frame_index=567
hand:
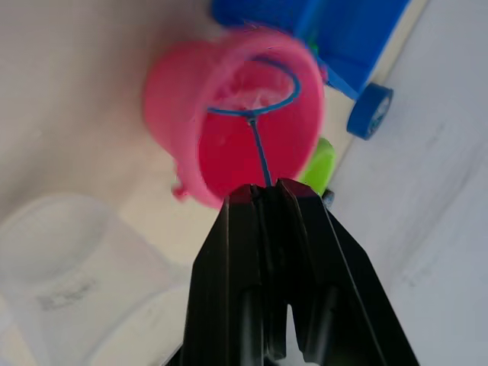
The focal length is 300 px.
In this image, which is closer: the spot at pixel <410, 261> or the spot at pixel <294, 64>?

the spot at pixel <294, 64>

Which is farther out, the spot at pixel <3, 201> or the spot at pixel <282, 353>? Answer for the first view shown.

The more distant is the spot at pixel <3, 201>.

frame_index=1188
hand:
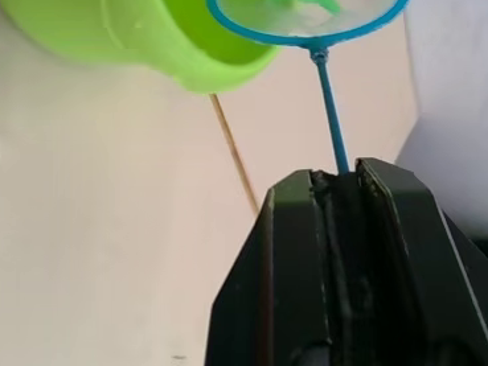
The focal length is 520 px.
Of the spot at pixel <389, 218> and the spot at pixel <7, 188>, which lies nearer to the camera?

I'd say the spot at pixel <389, 218>.

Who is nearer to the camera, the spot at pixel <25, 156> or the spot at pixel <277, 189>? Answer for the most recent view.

The spot at pixel <277, 189> sits closer.

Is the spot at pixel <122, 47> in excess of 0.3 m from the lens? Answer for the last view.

no

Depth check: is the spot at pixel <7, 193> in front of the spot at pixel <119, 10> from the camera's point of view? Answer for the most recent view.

no

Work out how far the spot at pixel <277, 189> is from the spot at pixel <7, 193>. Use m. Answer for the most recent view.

Roughly 0.196 m.

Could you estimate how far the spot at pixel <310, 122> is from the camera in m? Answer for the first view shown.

Maybe 0.202 m.

